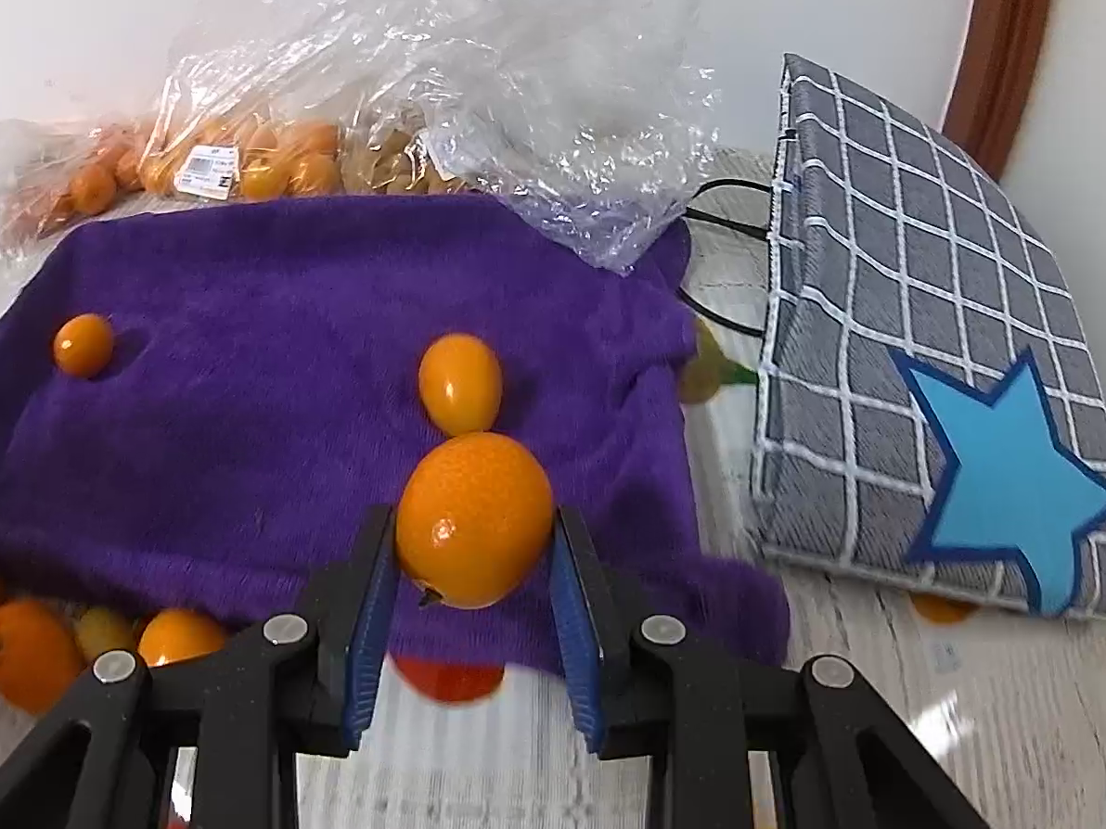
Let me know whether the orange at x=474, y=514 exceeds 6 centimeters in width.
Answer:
no
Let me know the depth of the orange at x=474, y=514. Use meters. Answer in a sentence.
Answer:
In camera coordinates, the orange at x=474, y=514 has a depth of 0.104 meters.
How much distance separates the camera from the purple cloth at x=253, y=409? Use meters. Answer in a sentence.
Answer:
The depth of the purple cloth at x=253, y=409 is 0.232 meters.
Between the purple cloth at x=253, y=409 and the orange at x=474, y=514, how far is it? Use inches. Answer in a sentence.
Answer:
The segment joining the orange at x=474, y=514 and the purple cloth at x=253, y=409 has a length of 6.3 inches.
